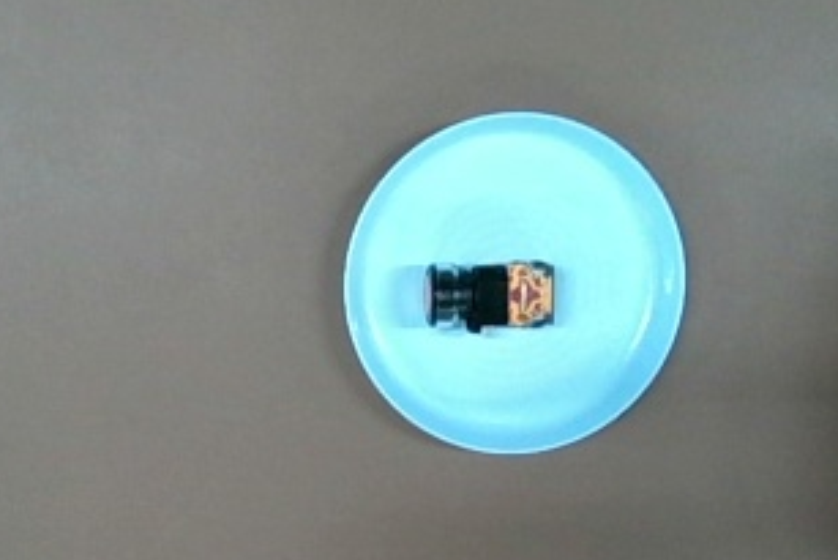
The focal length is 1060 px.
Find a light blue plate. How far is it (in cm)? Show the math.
Pixel: (498, 189)
Edges: (514, 113), (514, 452)
Span in the image = 452 − 113 = 339 px
Actual span ≈ 18.5 cm
Depth = focal length × actual span / span in the image = 1060 × 18.5 / 339 = 57.8 cm
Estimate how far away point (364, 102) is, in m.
0.581
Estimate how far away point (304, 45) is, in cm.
57.6
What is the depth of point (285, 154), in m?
0.586
